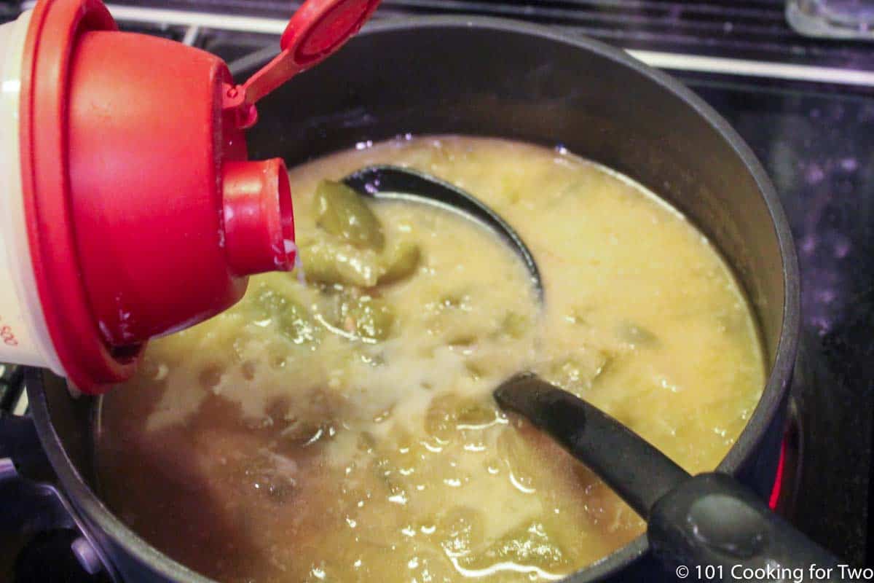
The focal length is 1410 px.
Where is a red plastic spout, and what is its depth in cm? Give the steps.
Pixel: (258, 217)
Opposite edges: (253, 162), (262, 271)
Size in pixels = sqrt((262 - 253)**2 + (271 - 162)**2) = 109 px
True size ~ 3.0 cm
Distance = focal length * true size / size in pixels = 1410 * 3.0 / 109 = 38.8 cm
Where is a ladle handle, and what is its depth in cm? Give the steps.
Pixel: (594, 439)
Opposite edges: (505, 382), (669, 490)
Size in pixels = sqrt((669 - 505)**2 + (490 - 382)**2) = 196 px
True size ~ 5.8 cm
Distance = focal length * true size / size in pixels = 1410 * 5.8 / 196 = 41.7 cm
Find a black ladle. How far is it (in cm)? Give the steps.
Pixel: (438, 200)
Opposite edges: (363, 167), (537, 264)
Size in pixels = sqrt((537 - 363)**2 + (264 - 167)**2) = 199 px
True size ~ 7.7 cm
Distance = focal length * true size / size in pixels = 1410 * 7.7 / 199 = 54.6 cm
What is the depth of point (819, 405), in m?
0.501
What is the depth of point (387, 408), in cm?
48.2
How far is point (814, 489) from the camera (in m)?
0.485
